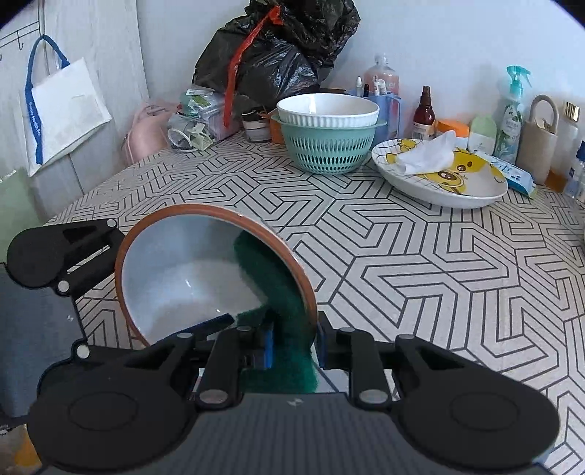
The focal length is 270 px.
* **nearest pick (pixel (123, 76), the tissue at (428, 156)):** The tissue at (428, 156).
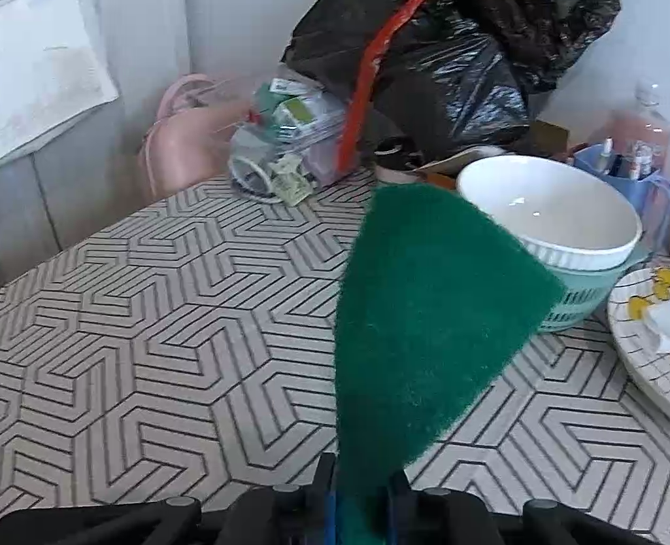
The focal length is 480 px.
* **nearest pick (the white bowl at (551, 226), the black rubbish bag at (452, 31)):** The white bowl.
